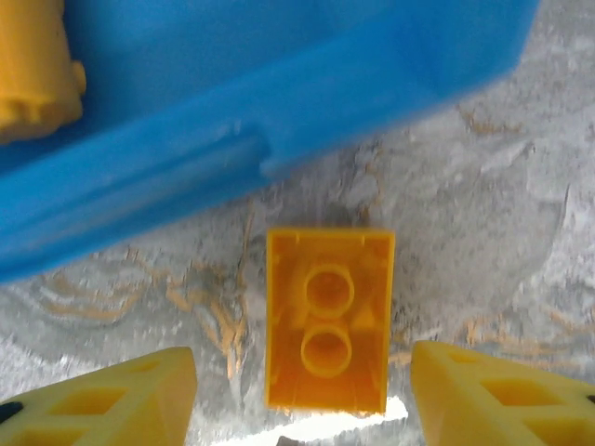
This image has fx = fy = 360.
Query: What is the current distance between the fingertips and the blue bin at column 279, row 84? Don't use digits.
Result: Three inches.
Query: Up or down, going by the wrist camera, to point the end effector at the orange-yellow brick at column 327, row 316?
Result: Up.
